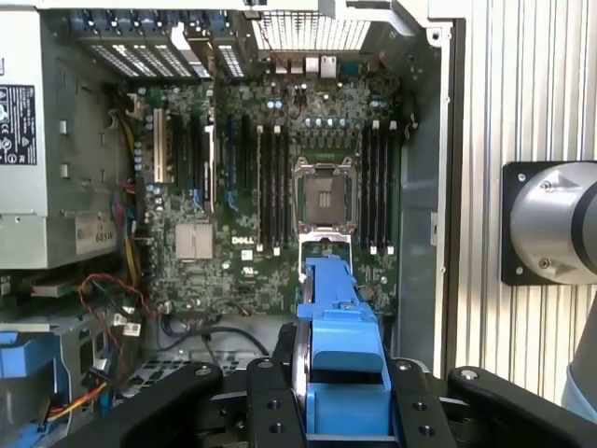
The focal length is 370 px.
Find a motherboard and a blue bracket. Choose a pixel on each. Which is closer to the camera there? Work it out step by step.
Motherboard: at (268, 173), depth ≈ 44.1 cm
Blue bracket: at (347, 349), depth ≈ 9.5 cm
Compare the depths: 9.5 < 44.1
Answer: blue bracket
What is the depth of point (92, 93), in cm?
36.4
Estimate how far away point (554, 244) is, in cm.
40.4
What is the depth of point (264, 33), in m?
0.338
